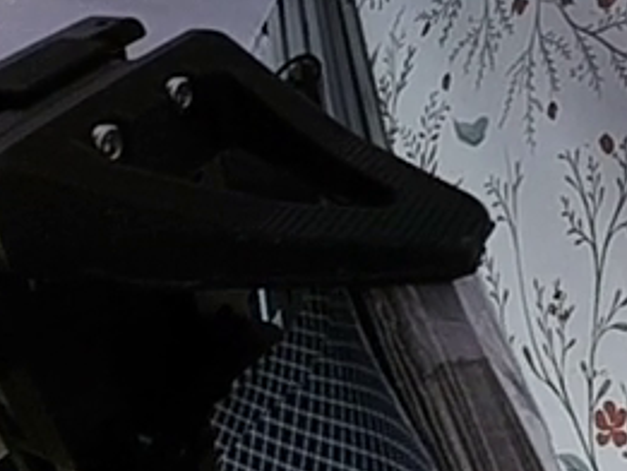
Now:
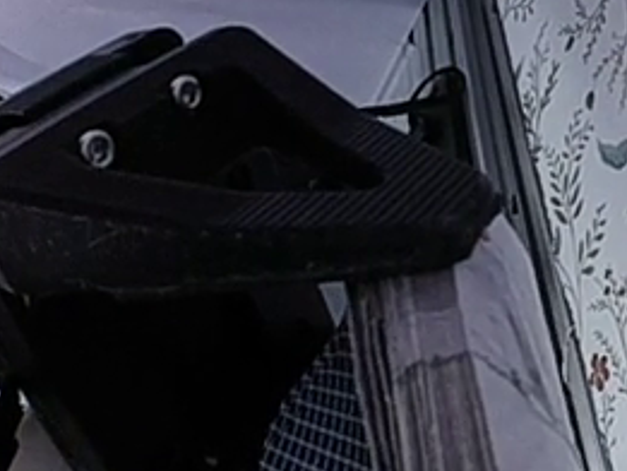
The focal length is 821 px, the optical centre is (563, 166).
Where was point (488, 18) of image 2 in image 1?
[343, 8]
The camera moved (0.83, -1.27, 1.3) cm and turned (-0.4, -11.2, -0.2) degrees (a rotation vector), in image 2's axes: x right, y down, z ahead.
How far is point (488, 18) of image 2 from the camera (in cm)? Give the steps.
Match in image 1: (343, 8)
Lens distortion: too large to triangulate
Depth ≈ 50.7 cm
